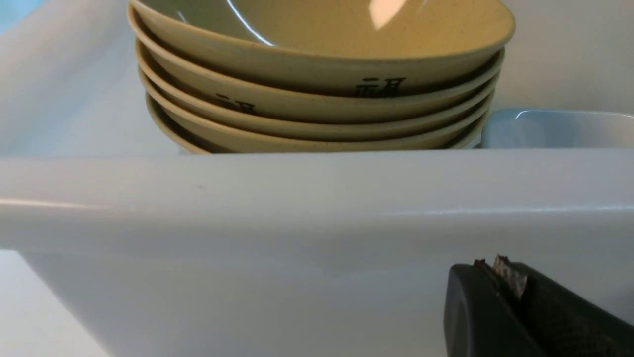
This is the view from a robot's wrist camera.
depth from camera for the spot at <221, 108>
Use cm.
20.6
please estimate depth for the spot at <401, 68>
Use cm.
19.7
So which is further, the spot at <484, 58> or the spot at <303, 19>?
spot at <303, 19>
